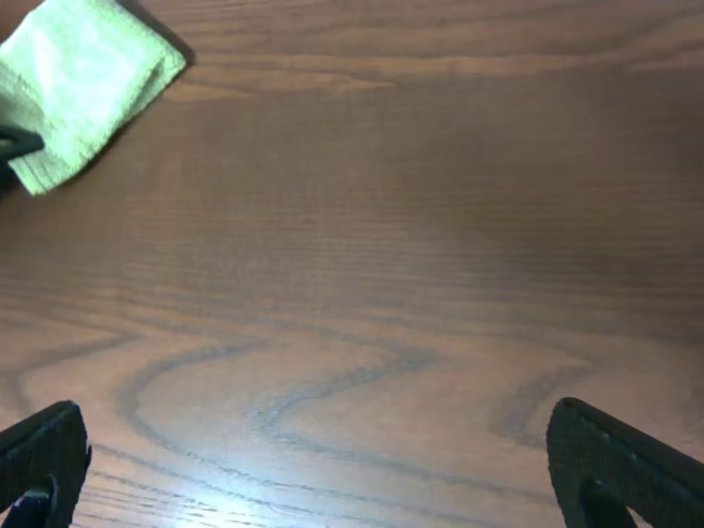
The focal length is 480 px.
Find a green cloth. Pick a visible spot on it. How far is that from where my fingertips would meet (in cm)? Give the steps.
Where the fingertips would meet: at (308, 436), depth ≈ 9.5 cm
Green cloth: at (79, 82), depth ≈ 34.9 cm
Ahead = object depth − fingertip depth = 34.9 − 9.5 = 25.4 cm
Right of the fingertips ≈ -17.0 cm
Down from the fingertips ≈ -16.7 cm
Straight-line distance = √(ahead² + right² + down²) = √(25.4² + (-17.0)² + (-16.7)²) = 34.8 cm
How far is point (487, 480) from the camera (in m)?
0.25
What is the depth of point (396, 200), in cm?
30.5
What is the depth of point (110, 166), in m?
0.37
